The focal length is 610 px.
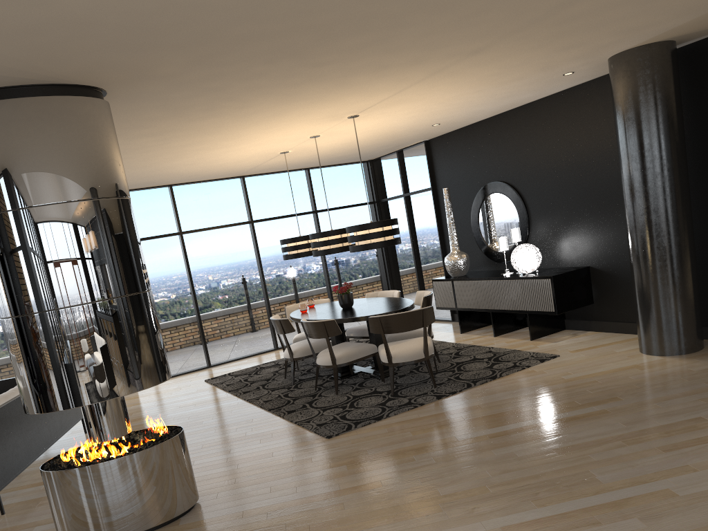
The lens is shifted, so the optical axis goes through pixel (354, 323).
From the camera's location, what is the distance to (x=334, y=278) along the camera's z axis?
1012 centimetres

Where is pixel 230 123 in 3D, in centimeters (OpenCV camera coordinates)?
(-108, -176, 536)

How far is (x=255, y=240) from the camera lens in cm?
940

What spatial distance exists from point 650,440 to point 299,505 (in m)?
2.27

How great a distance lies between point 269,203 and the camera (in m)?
9.53

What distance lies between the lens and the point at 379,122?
668 centimetres

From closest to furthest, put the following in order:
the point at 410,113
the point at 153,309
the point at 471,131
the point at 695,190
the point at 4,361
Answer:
the point at 153,309 → the point at 695,190 → the point at 410,113 → the point at 471,131 → the point at 4,361

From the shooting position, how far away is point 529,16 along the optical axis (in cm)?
381

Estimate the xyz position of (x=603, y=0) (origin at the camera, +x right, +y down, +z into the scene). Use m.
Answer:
(1.53, -1.98, 3.74)

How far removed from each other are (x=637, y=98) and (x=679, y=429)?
2970mm

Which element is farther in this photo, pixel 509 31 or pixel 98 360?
pixel 509 31

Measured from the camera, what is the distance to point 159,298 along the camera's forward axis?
883 centimetres

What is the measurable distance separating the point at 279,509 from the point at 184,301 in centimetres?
573

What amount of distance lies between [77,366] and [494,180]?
19.5 ft

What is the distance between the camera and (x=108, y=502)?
372 cm

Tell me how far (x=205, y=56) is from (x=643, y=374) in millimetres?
4229

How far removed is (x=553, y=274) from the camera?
683cm

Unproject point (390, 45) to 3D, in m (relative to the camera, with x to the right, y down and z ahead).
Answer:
(0.24, -1.77, 3.88)

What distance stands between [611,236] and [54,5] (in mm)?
5770

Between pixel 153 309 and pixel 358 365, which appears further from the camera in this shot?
pixel 358 365

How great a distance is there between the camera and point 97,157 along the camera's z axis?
3.62m

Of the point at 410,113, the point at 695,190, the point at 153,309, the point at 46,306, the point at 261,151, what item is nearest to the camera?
the point at 46,306
